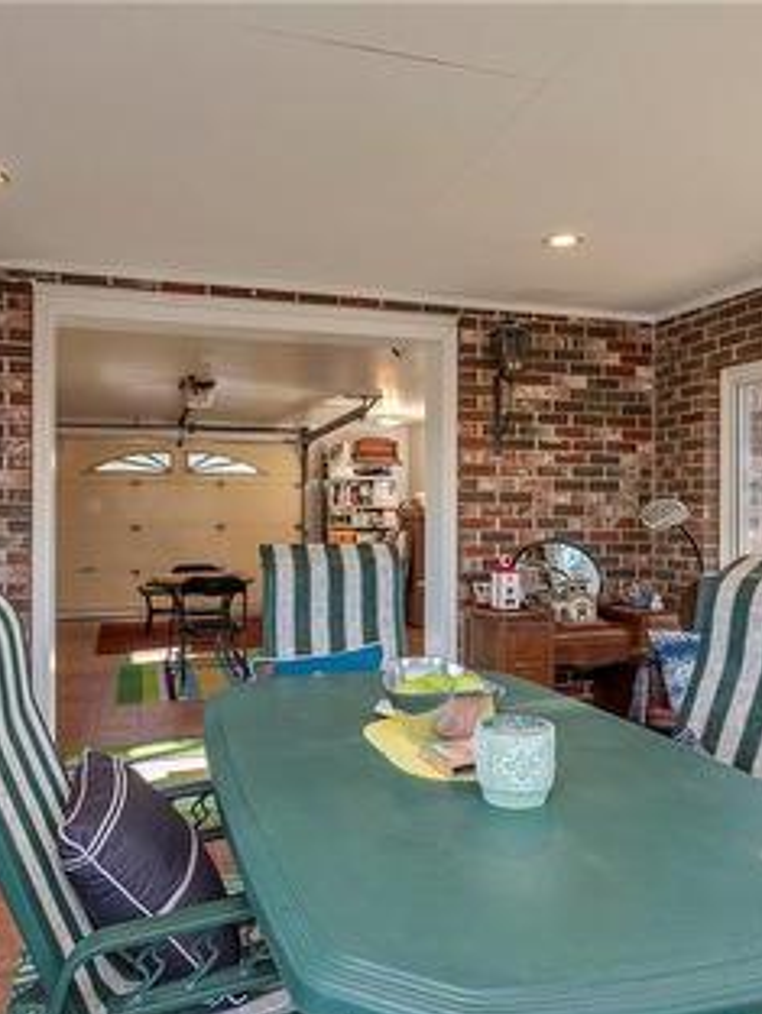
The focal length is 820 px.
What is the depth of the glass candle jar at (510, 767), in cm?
128.3
